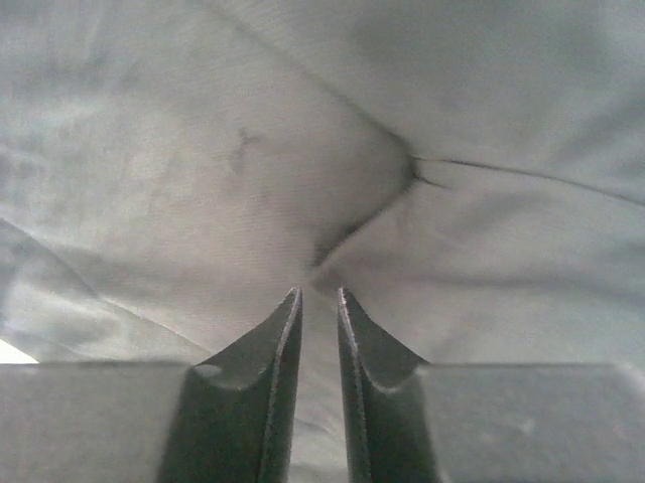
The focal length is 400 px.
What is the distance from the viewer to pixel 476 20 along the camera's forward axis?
0.113 metres

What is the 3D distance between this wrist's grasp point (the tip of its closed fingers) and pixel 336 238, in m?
0.025

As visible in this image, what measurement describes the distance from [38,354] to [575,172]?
0.308m

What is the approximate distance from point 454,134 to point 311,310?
95 millimetres

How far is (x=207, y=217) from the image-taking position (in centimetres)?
16.9

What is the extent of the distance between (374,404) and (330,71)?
111mm

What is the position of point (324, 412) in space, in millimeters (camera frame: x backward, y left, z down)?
(-209, -1, 88)

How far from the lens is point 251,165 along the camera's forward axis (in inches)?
6.00

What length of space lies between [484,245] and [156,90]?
13.4 cm

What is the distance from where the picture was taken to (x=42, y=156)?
0.175 metres

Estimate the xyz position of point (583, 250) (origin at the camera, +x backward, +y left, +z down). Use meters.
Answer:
(-0.136, -0.091, 0.001)

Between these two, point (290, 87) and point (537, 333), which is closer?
point (290, 87)

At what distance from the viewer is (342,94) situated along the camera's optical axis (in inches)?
5.20

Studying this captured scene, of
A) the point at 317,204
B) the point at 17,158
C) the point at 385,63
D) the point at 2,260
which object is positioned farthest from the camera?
the point at 2,260

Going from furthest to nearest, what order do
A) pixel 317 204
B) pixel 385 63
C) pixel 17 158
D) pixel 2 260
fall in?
pixel 2 260 > pixel 17 158 > pixel 317 204 > pixel 385 63

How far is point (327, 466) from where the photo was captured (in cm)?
23.2

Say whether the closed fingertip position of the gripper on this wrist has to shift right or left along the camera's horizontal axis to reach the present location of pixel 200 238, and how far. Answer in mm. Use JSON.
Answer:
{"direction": "left", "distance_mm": 53}

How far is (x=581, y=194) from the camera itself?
0.129 meters

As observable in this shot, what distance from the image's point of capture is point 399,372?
0.240 feet

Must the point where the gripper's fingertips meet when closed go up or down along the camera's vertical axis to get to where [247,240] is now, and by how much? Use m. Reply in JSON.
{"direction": "up", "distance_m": 0.021}

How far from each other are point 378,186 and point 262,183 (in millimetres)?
45

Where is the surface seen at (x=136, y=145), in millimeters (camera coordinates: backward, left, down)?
(-160, 76, -41)

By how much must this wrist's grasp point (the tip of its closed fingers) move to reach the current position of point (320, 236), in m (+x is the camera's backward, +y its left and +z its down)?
(-0.011, -0.001, -0.023)

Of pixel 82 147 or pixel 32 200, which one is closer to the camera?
pixel 82 147

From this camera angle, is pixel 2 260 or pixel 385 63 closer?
pixel 385 63

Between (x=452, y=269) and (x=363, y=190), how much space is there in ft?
0.150

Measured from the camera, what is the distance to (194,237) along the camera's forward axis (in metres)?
0.176
